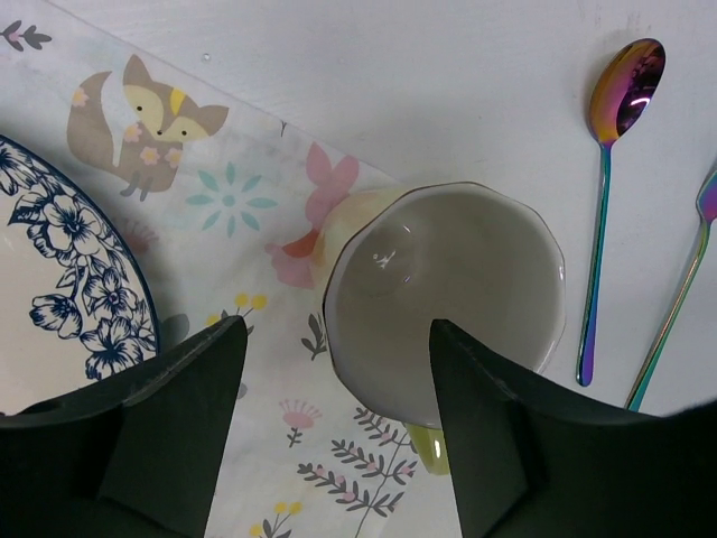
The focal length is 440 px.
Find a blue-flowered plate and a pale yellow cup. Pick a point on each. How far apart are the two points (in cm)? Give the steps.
Blue-flowered plate: at (78, 319), depth ≈ 21.6 cm
Pale yellow cup: at (404, 258), depth ≈ 23.6 cm
Gap in the image plane ≈ 16.7 cm
Depth gap = 23.6 - 21.6 = 2.0 cm
Total distance = √(gap in the image plane² + depth gap²) = √(16.7² + 2.0²) = 16.8 cm
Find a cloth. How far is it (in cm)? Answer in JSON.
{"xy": [217, 193], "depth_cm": 22.0}
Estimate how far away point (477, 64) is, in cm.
23.2
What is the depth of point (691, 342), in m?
0.301
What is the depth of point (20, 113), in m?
0.196
